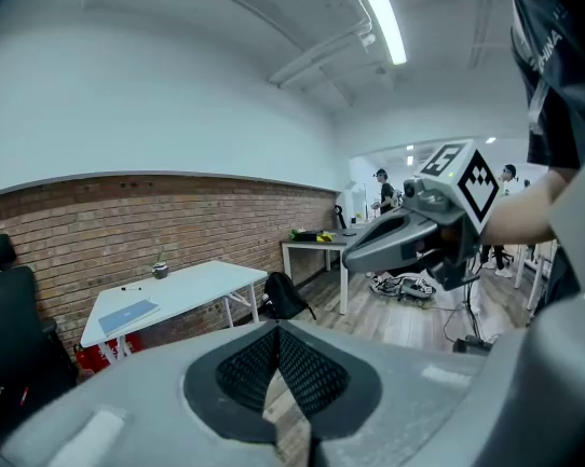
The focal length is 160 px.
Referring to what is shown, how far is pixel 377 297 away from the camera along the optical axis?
1.813 m

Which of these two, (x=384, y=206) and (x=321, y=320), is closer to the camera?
(x=321, y=320)

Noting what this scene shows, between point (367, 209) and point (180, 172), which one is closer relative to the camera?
point (180, 172)

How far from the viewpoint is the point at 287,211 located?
206.5cm

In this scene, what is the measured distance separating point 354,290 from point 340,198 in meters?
1.891

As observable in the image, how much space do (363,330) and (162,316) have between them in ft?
4.901

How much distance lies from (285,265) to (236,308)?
30.60 inches

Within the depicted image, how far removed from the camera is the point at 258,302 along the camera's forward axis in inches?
65.00

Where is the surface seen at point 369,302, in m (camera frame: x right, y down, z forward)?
(0.898, 0.786, 1.710)

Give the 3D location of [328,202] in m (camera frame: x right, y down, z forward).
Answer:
(0.679, -0.589, 3.022)

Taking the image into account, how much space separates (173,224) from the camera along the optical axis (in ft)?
3.364

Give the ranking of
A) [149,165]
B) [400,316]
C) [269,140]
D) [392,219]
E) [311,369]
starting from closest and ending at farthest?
[311,369]
[392,219]
[149,165]
[400,316]
[269,140]

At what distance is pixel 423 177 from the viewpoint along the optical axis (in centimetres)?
16.0

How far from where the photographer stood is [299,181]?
2.058m

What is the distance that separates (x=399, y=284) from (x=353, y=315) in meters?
0.756

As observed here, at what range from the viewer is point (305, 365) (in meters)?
0.075

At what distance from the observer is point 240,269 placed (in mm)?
914

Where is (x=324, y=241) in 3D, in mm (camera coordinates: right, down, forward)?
(316, 74, 1610)

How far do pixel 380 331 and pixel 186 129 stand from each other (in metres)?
2.287

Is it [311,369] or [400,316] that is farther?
[400,316]

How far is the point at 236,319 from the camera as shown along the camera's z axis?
4.608ft

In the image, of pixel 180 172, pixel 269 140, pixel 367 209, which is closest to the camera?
pixel 180 172

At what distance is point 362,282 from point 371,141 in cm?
247.8
